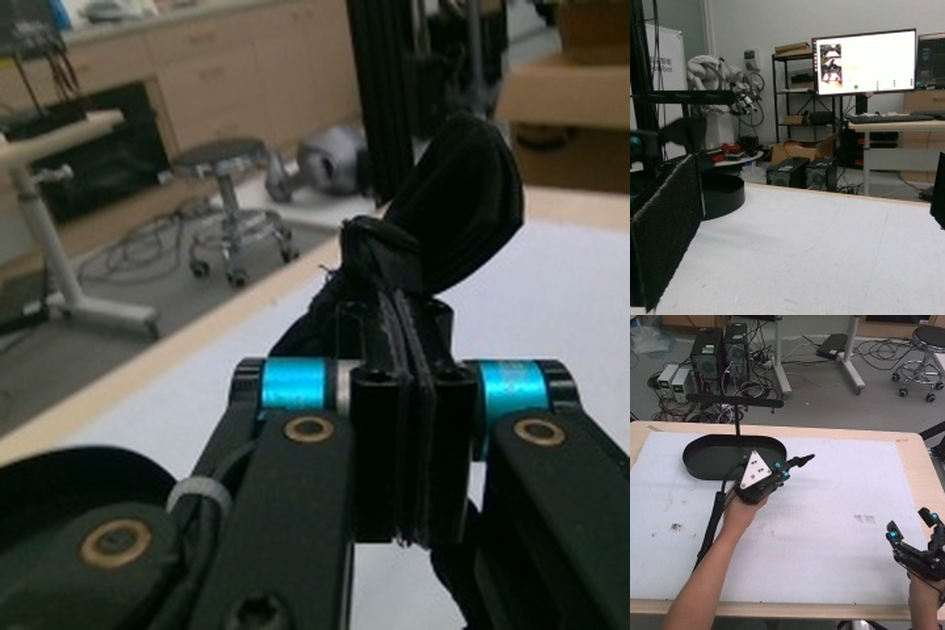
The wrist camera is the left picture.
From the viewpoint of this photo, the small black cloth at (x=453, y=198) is 12.2 cm away.
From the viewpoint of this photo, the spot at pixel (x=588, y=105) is 141.5 cm away.
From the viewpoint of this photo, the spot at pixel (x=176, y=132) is 268.4 cm away.
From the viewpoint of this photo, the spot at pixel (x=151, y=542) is 5.6 cm away.
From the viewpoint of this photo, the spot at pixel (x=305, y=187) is 248.3 cm away.
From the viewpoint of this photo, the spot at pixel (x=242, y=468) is 7.4 cm away.
